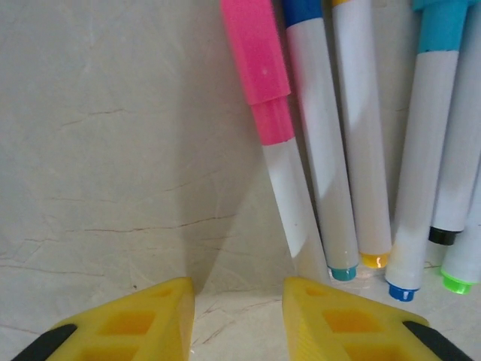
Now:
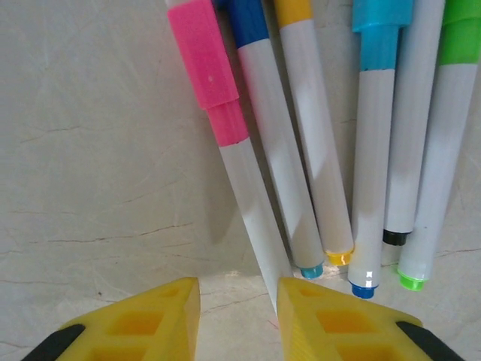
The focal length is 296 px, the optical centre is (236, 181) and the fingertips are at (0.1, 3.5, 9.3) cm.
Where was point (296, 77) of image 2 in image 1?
[346, 61]
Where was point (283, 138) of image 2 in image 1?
[328, 130]
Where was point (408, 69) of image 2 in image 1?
[475, 50]
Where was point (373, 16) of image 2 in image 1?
out of view
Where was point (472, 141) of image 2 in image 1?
out of view
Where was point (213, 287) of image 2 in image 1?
[252, 283]
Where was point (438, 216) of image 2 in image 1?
out of view
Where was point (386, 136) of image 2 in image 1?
[442, 129]
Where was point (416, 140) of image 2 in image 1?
[476, 133]
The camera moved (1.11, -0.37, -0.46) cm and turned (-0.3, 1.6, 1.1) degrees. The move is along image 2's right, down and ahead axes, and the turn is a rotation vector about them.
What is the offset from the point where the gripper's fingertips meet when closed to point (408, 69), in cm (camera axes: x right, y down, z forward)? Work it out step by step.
Match in image 1: (475, 50)
Lens distortion: small
With the camera's turn undone = (475, 50) rotated by (0.3, -1.6, -1.1) degrees = (460, 47)
Parallax in x = 460 - 408 = 52 px
Pixels from centre = 460 - 236 = 224 px
Depth = (focal length × move right - pixels from centre × move ahead) / parallax = (296 × 1.11 - 224 × (-0.46)) / 52 = (328.56 - (-103.04)) / 52 = 431.6 / 52 = 8.3 cm
Right of the camera = (x - centre x) × depth / focal length = (408 - 236) × 8.3 / 296 = 4.8 cm
Down from the camera = (y - centre y) × depth / focal length = (69 - 181) × 8.3 / 296 = -3.1 cm
Offset = (right, down, depth) - fingertips = (4.8, -3.1, 8.3) - (0.1, 3.5, 9.3) = (4.7, -6.6, -1.0) cm
If I closed now, would that point be between the fingertips? no
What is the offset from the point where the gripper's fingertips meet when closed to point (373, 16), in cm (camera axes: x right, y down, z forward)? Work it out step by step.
Match in image 1: out of view, so can't triangulate
Depth by eye ≈ 7.5 cm
Right of the camera = (x - centre x) × depth / focal length = (373 - 236) × 7.5 / 296 = 3.5 cm
Down from the camera = (y - centre y) × depth / focal length = (16 - 181) × 7.5 / 296 = -4.2 cm
Offset = (right, down, depth) - fingertips = (3.5, -4.2, 7.5) - (0.1, 3.5, 9.3) = (3.4, -7.7, -1.8) cm
If I closed now, would that point be between the fingertips? no
